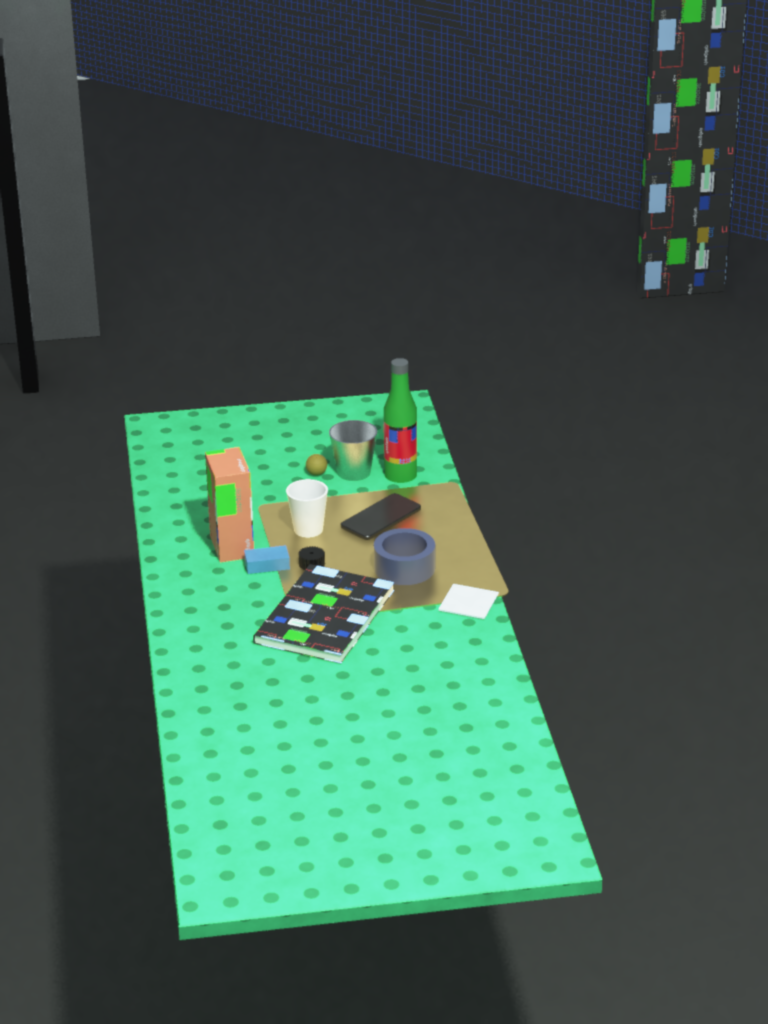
Input: Depth of the spot at pixel (268, 45) from the viewer? Reply in plain English.
Output: Depth: 7.47 m.
Input: depth from camera for the gear near (311, 557)
Reply in plain English.
Output: Looks like 3.74 m.
Input: Compute the norm of the vector from the gear near (311, 557) to the bottle near (400, 427). Reply in plain English.
Output: Estimated: 0.34 m.
Input: I'd like the distance from the camera to the cup near (353, 448). Reply in plain English.
Output: Maybe 3.96 m.
Input: I'm trying to figure out how much farther back the spot at pixel (412, 379) is than the phone near (380, 516). Any idea? Reply in plain English.
Output: Close to 2.11 m.
Input: Tell me the distance from the viewpoint to the spot at pixel (380, 446). Reply in plain English.
Output: Its depth is about 4.11 m.
